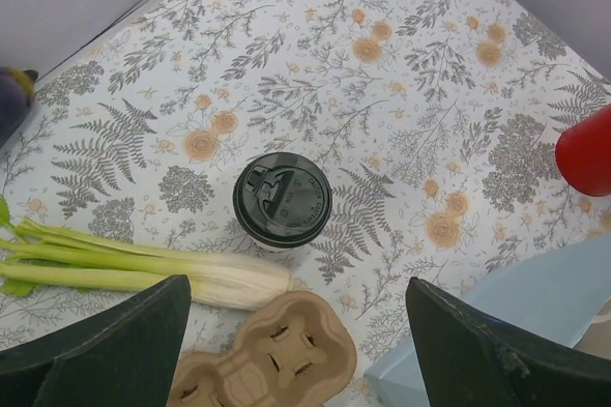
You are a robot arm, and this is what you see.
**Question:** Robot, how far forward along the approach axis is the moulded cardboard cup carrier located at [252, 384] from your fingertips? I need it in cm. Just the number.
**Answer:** 5

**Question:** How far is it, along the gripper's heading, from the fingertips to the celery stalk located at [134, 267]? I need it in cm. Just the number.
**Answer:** 16

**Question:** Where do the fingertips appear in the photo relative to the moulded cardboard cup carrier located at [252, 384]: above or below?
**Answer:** above

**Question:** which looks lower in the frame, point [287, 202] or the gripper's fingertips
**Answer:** the gripper's fingertips

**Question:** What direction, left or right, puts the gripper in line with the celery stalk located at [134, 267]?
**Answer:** left

